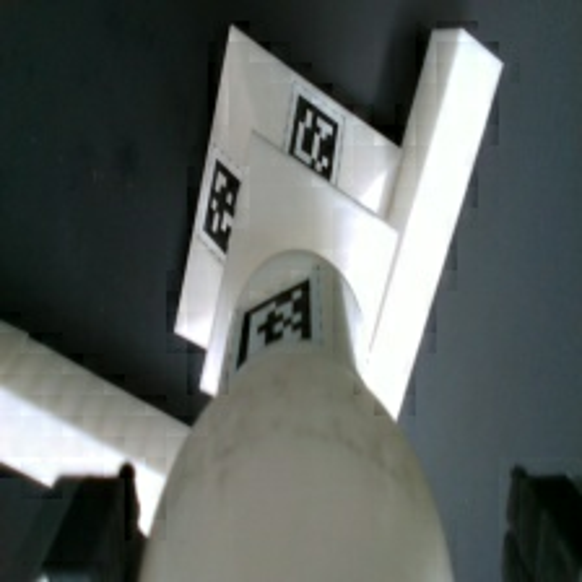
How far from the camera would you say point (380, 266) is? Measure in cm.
It's 14.7 cm away.
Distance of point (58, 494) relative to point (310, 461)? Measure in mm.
It comes to 47 mm.
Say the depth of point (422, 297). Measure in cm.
18.5 cm or so.
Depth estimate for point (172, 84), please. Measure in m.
0.188 m from the camera.
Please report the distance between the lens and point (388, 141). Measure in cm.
19.5 cm.
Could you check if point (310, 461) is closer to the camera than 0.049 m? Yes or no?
no
